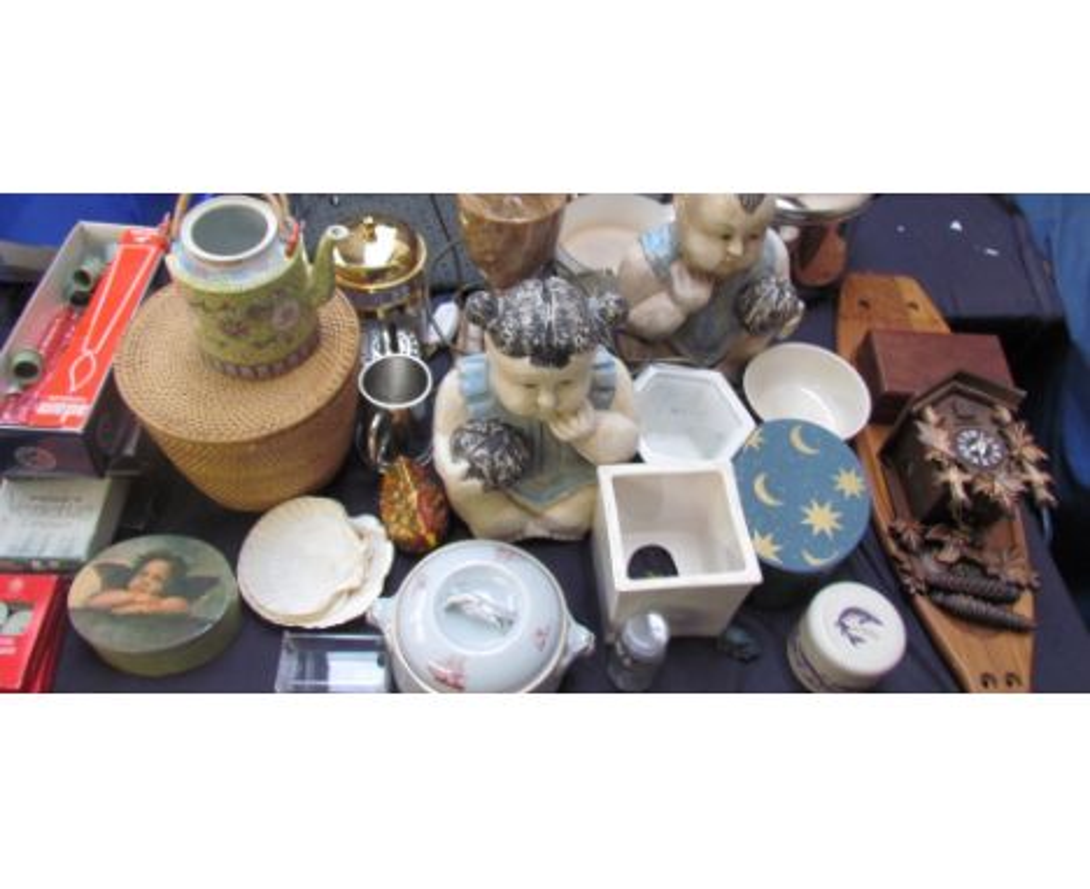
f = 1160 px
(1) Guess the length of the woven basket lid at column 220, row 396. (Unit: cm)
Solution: 21.0
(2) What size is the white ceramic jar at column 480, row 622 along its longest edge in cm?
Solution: 18.6
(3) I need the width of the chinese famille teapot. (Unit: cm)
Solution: 15.9
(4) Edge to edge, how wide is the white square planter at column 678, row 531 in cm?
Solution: 14.8
